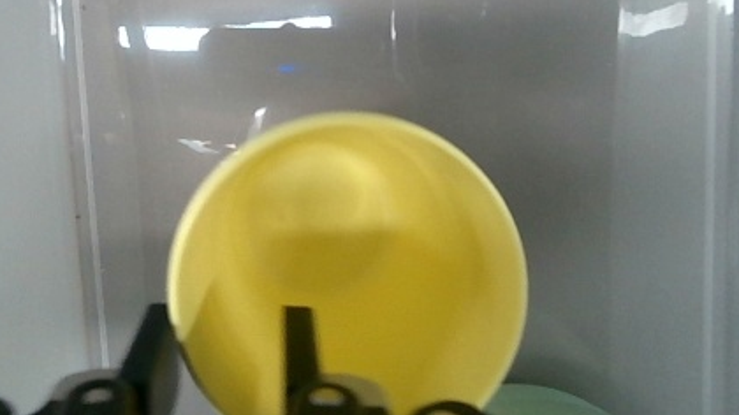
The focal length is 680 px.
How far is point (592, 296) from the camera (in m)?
0.231
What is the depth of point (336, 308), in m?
0.204
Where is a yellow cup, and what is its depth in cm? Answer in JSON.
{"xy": [354, 215], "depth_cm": 20.8}
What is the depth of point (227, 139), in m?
0.233
